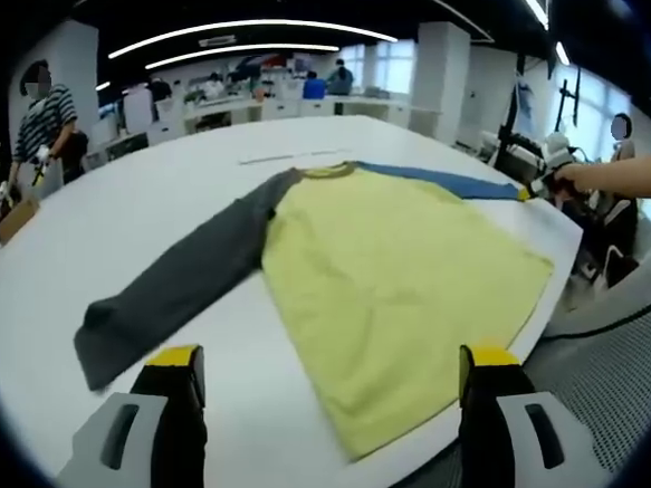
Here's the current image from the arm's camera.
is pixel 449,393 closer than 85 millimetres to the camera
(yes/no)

no

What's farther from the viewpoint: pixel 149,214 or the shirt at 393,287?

pixel 149,214

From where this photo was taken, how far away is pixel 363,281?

about 227 millimetres

